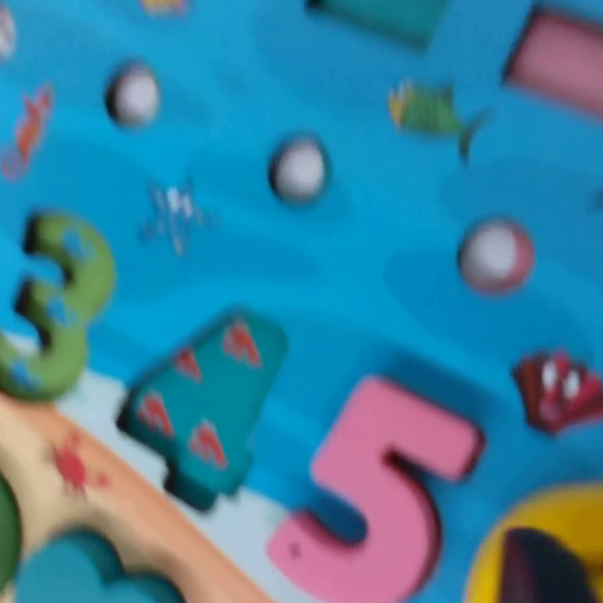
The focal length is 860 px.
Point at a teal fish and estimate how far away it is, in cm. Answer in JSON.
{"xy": [423, 110], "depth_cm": 15.4}
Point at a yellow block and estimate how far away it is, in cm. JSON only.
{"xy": [590, 518], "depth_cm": 12.9}
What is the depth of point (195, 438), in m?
0.171
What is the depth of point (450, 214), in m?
0.152
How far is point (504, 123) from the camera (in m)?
0.149
